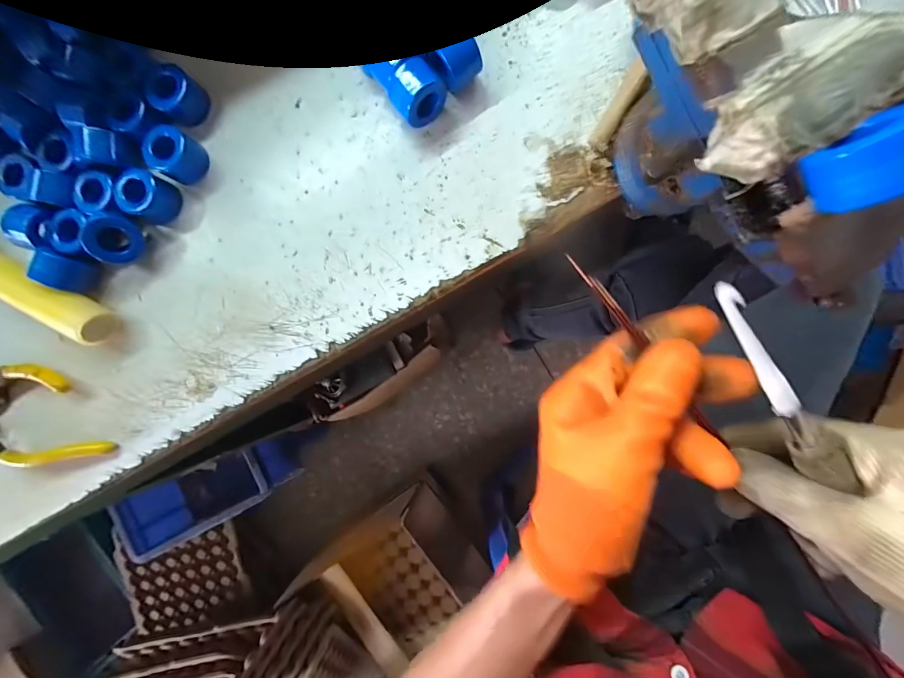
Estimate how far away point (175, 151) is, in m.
0.22
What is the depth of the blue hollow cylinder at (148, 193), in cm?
23.3
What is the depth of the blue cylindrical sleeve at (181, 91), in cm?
23.2
